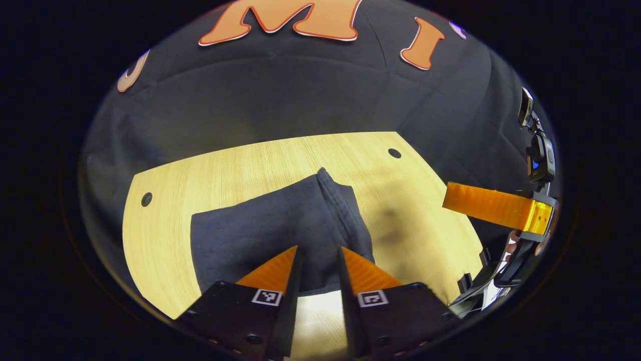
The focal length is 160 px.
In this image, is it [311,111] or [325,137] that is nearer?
[311,111]

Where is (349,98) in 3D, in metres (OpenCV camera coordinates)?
(0.090, -0.285, 0.406)

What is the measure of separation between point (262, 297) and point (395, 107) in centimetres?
65.3

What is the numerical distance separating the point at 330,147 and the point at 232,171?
1.036 feet

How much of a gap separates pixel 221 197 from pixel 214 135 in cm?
21.8

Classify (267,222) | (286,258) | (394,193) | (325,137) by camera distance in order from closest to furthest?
(286,258)
(267,222)
(394,193)
(325,137)

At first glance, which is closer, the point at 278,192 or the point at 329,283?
the point at 329,283

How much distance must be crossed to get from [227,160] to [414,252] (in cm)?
59.3

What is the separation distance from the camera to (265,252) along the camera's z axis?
26.9 cm

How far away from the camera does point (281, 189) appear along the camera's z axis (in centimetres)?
37.3

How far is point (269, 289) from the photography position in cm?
7.6

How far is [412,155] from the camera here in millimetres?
554

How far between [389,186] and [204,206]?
50.7 cm

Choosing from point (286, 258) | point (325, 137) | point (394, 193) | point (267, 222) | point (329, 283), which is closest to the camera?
point (286, 258)

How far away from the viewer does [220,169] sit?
402 mm

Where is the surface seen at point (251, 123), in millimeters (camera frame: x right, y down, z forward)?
(-199, -198, 407)

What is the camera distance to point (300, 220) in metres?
0.325

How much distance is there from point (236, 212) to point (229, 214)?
0.059 ft

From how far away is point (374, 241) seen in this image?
32.3 centimetres

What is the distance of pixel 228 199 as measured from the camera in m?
0.345

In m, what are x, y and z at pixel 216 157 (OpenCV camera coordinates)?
(-0.329, -0.096, 0.429)

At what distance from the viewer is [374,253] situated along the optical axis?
30.5 centimetres

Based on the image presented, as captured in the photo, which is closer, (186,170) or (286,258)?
(286,258)
